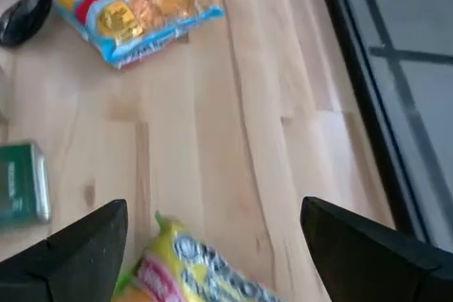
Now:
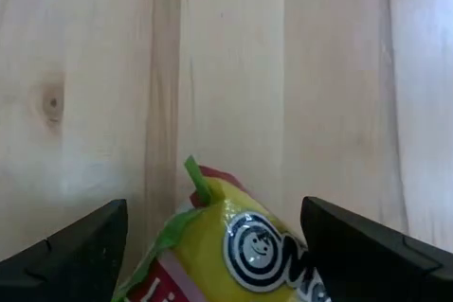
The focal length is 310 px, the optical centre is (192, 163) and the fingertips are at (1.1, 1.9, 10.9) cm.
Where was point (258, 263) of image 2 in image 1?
[188, 252]
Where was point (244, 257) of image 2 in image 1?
[181, 250]
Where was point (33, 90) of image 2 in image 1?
[80, 189]
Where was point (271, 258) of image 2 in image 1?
[194, 250]
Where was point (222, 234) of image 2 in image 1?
[171, 242]
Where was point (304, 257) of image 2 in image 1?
[210, 250]
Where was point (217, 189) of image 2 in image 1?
[169, 225]
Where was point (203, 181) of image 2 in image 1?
[162, 221]
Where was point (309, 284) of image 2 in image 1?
[211, 260]
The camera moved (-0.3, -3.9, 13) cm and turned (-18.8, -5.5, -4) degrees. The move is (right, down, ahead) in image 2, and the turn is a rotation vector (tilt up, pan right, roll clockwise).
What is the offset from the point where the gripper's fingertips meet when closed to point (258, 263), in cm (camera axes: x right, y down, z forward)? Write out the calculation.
In image 1: (188, 252)
Lens distortion: small
Without the rotation = (188, 252) rotated by (18.8, 5.5, 4) degrees = (215, 149)
Disparity in y = 149 - 263 = -114 px
Pixels from centre = 149 - 163 = -14 px
Depth = (focal length * move down - pixels from centre * move ahead) / disparity = (310 * (-3.9) - (-14) * 13) / (-114) = (-1209 - (-182)) / (-114) = -1027 / (-114) = 9.0 cm
Right of the camera = (x - centre x) * depth / focal length = (258 - 192) * 9.0 / 310 = 1.9 cm
Down from the camera = (y - centre y) * depth / focal length = (263 - 163) * 9.0 / 310 = 2.9 cm
From the fingertips = (right, down, depth) - fingertips = (1.9, 2.9, 9.0) - (1.1, 1.9, 10.9) = (0.8, 1.0, -1.9) cm
Between the fingers? yes
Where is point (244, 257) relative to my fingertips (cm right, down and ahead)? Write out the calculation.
In image 1: (181, 250)
Lens distortion: small
Without the rotation = (181, 250) rotated by (18.8, 5.5, 4) degrees = (209, 146)
Disparity in y = 146 - 257 = -111 px
Pixels from centre = 146 - 163 = -17 px
Depth = (focal length * move down - pixels from centre * move ahead) / disparity = (310 * (-3.9) - (-17) * 13) / (-111) = (-1209 - (-221)) / (-111) = -988 / (-111) = 8.9 cm
Right of the camera = (x - centre x) * depth / focal length = (244 - 192) * 8.9 / 310 = 1.5 cm
Down from the camera = (y - centre y) * depth / focal length = (257 - 163) * 8.9 / 310 = 2.7 cm
From the fingertips = (right, down, depth) - fingertips = (1.5, 2.7, 8.9) - (1.1, 1.9, 10.9) = (0.4, 0.8, -2.0) cm
Between the fingers? yes
